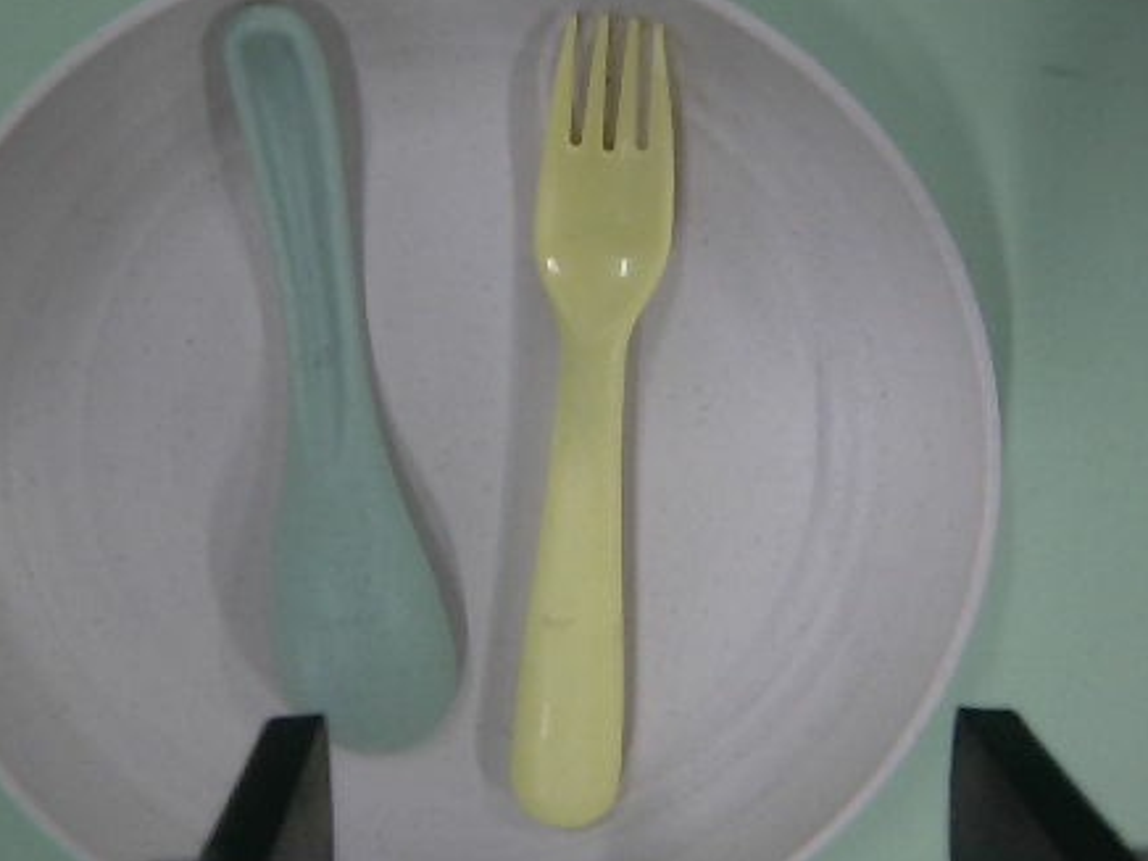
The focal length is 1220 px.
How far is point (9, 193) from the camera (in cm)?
20.8
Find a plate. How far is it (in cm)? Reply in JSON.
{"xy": [85, 385], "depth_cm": 23.1}
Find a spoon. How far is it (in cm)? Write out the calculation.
Pixel: (362, 633)
Edges: (227, 26), (386, 749)
Size in the image = sqrt((386 - 227)**2 + (749 - 26)**2) = 740 px
Physical size ~ 14.5 cm
Depth = focal length * physical size / size in the image = 1220 * 14.5 / 740 = 23.9 cm
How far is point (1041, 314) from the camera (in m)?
0.240
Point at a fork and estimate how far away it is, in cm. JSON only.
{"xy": [606, 172], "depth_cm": 22.2}
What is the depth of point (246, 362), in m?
0.233
